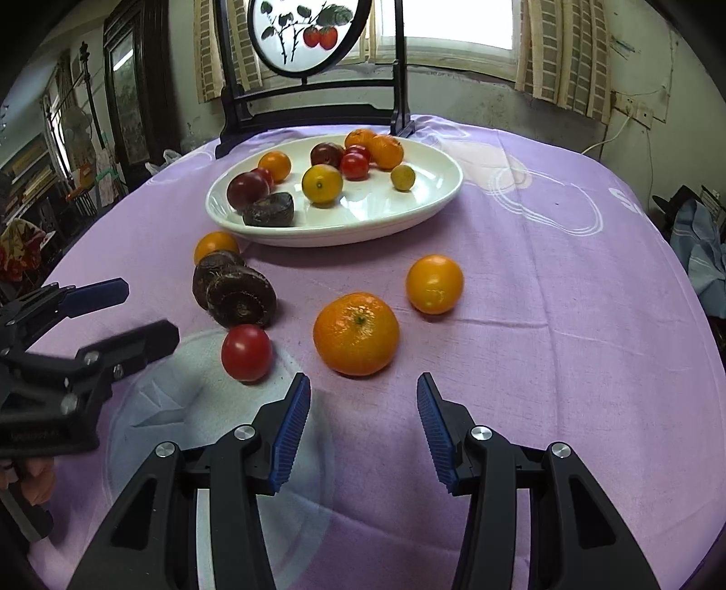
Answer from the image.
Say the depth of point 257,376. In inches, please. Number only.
5.3
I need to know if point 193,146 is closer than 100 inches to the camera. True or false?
true
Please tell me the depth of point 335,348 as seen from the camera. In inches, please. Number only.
5.1
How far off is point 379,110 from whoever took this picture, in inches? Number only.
14.6
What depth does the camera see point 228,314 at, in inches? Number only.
5.9
